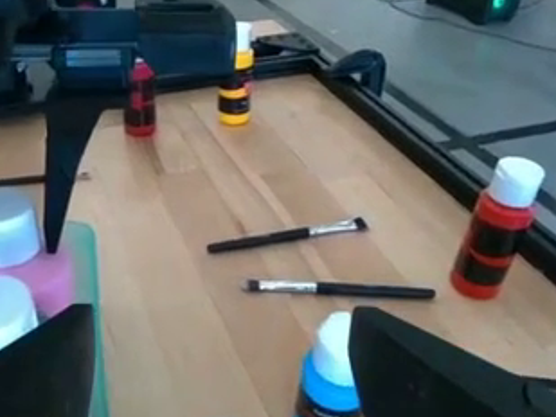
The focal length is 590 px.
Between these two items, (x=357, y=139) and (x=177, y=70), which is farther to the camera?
(x=357, y=139)

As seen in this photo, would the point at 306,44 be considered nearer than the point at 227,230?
No

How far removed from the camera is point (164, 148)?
22.51 inches

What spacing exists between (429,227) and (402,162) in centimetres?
9.8

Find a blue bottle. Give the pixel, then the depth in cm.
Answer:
(328,401), 27.1 cm

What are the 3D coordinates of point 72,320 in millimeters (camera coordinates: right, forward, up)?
(-33, 90, -18)

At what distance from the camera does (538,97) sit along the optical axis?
2736 millimetres

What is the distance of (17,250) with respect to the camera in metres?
0.208

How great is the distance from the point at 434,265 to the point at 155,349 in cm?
22.2

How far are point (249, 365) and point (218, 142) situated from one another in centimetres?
27.7

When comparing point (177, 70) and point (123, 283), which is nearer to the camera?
point (177, 70)

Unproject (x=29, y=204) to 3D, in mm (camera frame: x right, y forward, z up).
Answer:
(-96, 213, 2)

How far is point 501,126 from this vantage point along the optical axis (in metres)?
2.499

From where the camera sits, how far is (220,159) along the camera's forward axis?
1.849 feet

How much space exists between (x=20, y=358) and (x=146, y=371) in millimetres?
295

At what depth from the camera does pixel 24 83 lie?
0.606 metres

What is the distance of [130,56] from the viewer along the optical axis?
204 mm

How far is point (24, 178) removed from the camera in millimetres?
505
